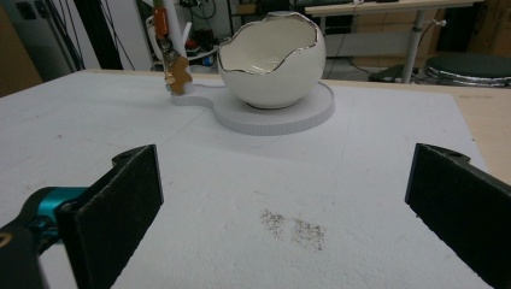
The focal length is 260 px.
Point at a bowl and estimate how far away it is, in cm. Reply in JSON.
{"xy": [271, 57], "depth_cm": 38.0}
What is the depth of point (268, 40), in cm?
36.7
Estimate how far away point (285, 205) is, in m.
0.215
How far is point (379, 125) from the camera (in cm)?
30.9
